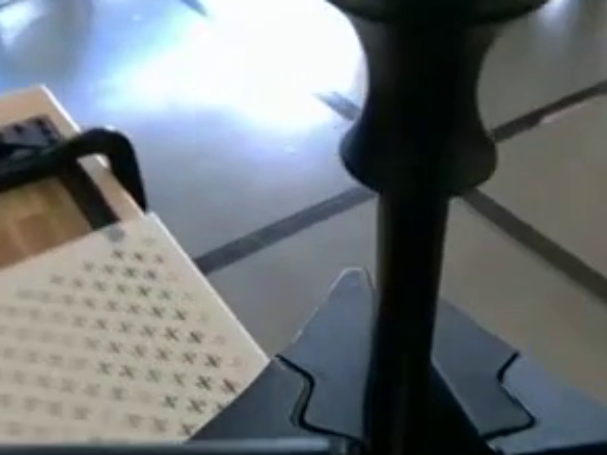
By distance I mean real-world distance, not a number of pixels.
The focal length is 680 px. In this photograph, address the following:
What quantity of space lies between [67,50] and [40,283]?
2.72 m

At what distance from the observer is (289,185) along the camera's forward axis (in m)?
2.04

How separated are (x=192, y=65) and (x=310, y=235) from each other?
1142 mm

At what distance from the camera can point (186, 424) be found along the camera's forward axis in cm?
27.5

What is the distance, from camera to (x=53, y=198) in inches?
24.16

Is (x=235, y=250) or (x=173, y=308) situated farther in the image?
(x=235, y=250)

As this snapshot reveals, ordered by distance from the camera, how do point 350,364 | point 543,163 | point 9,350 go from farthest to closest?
point 543,163, point 9,350, point 350,364

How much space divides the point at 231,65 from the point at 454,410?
2681mm

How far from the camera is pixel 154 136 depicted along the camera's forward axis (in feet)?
7.49

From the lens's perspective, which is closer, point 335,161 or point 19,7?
point 335,161

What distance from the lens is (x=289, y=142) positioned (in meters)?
2.21

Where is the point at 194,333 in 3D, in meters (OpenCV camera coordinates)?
(-0.049, 0.048, 0.311)

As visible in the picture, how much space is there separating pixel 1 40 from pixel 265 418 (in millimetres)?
3240

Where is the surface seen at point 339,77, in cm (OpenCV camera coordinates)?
(14.0, -57.0, 254.0)

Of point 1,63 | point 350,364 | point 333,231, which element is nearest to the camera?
point 350,364

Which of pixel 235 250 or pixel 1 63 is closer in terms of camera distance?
pixel 235 250

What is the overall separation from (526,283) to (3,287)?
1519mm

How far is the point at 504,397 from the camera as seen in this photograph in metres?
0.07

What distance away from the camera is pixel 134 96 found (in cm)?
249.2

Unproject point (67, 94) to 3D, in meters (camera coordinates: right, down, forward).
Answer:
(-0.880, -0.499, 2.526)

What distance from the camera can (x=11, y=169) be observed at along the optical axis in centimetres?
62.1

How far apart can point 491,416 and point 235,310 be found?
1.61 metres

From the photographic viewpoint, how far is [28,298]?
0.33 m
